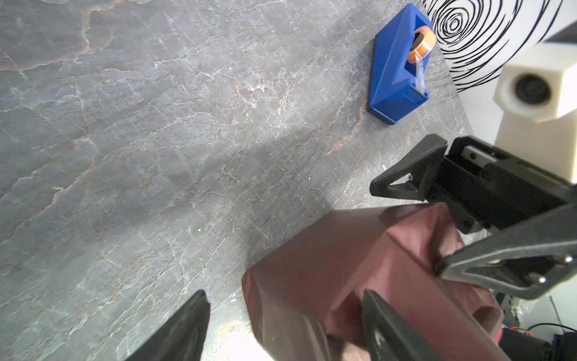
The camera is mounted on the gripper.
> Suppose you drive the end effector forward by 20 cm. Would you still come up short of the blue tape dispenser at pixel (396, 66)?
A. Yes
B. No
A. Yes
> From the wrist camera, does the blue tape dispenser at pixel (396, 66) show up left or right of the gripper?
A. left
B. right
B. right
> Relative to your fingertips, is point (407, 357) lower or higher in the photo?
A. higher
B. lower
B. lower
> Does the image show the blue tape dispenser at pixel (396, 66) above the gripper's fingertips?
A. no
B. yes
B. yes
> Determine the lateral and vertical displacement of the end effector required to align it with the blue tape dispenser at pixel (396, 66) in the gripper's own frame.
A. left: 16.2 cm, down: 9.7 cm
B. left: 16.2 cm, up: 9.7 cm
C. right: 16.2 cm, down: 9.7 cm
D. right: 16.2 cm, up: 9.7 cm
D. right: 16.2 cm, up: 9.7 cm
